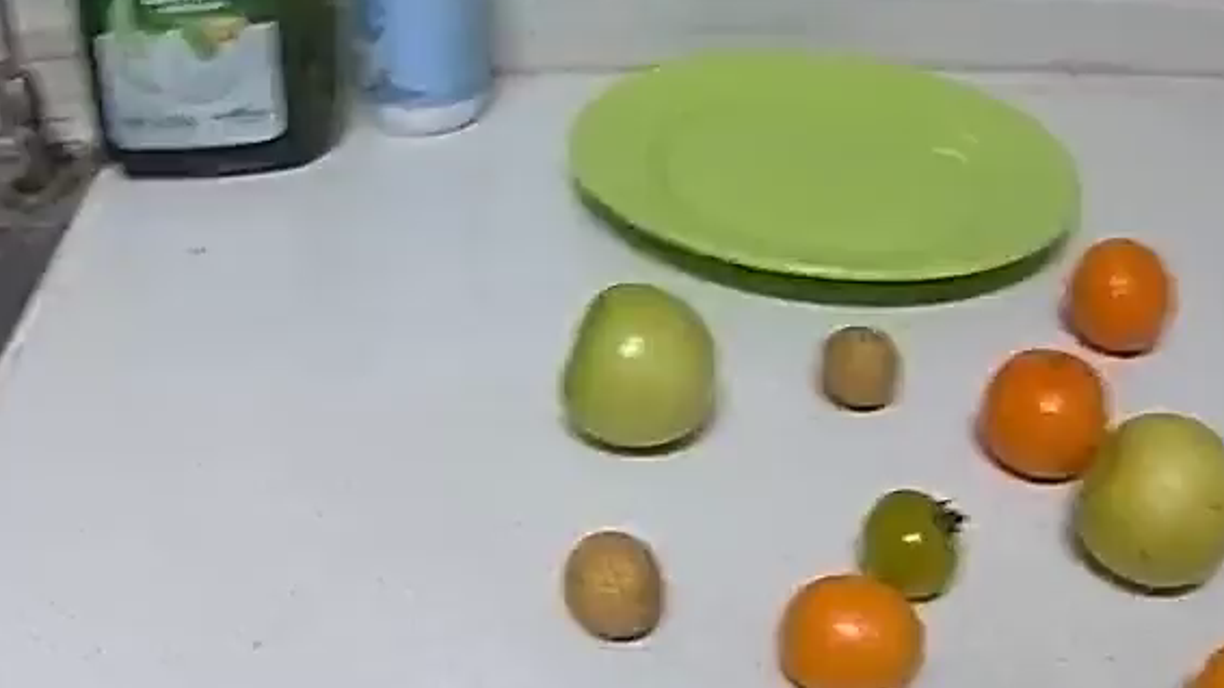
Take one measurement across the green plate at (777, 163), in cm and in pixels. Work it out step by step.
Real size: about 21.8 cm
Edges: (569, 143), (1075, 191)
Apparent size = sqrt((1075 - 569)^2 + (191 - 143)^2) = 508 px
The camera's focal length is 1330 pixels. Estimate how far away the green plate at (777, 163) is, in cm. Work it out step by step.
Distance from the camera = focal length * real size / apparent size = 1330 * 21.8 / 508 = 57.1 cm
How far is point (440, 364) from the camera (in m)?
0.458
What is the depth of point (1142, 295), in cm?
42.8
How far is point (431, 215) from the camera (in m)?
0.550
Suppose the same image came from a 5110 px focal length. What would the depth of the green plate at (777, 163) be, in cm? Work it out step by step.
Distance from the camera = focal length * real size / apparent size = 5110 * 21.8 / 508 = 219.3 cm
